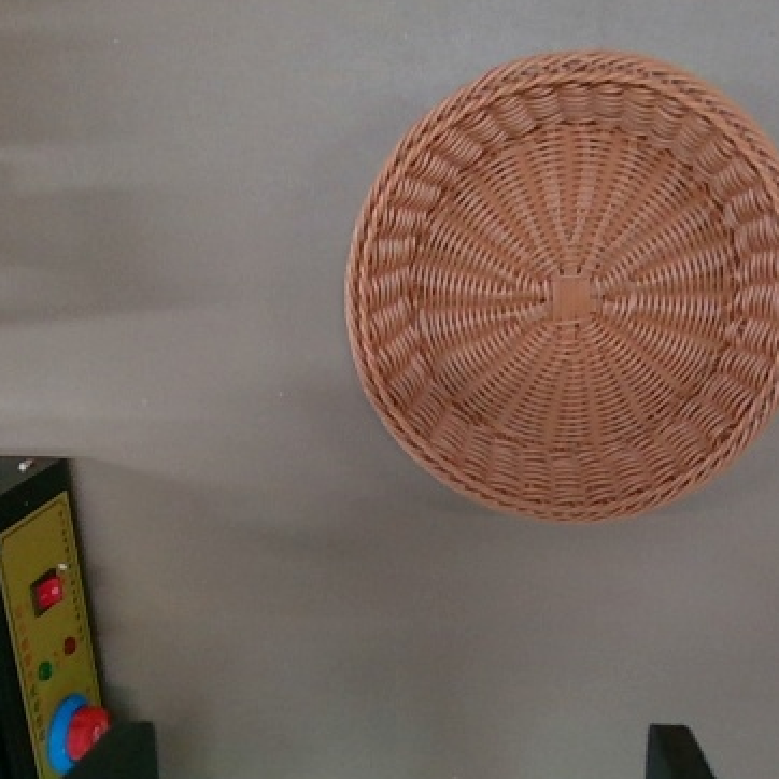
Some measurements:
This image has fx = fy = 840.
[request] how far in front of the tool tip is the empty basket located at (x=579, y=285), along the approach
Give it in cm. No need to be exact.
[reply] ~42 cm
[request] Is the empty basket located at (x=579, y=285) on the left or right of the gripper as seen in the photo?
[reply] right
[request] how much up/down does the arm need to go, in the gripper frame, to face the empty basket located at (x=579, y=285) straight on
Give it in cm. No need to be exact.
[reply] 11 cm up
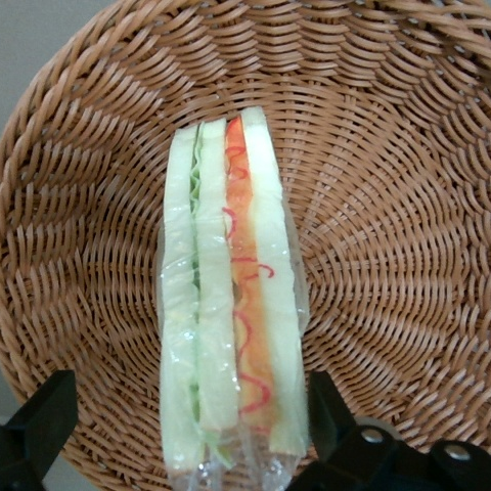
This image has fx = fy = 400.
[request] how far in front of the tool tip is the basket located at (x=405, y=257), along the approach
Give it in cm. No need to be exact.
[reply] ~6 cm
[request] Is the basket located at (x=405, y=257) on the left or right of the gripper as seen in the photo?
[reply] right
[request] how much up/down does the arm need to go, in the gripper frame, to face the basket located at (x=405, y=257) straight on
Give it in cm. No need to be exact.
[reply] 4 cm up
